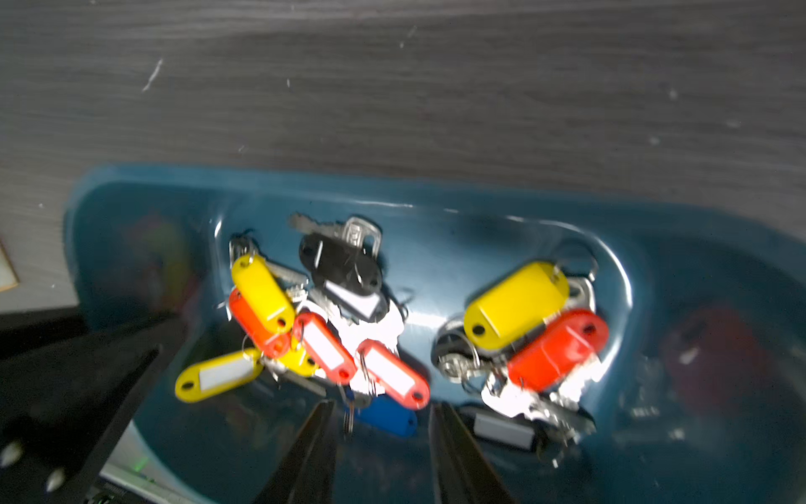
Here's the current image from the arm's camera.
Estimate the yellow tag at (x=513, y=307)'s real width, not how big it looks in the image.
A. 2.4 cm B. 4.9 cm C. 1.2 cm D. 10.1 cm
A. 2.4 cm
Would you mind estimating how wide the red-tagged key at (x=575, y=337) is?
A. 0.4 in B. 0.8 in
B. 0.8 in
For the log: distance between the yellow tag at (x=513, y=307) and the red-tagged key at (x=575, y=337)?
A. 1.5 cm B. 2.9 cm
B. 2.9 cm
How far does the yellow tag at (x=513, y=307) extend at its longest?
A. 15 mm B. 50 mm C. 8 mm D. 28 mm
B. 50 mm
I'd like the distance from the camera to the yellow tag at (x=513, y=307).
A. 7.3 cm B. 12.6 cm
B. 12.6 cm
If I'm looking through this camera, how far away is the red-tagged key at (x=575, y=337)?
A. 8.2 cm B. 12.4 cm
B. 12.4 cm
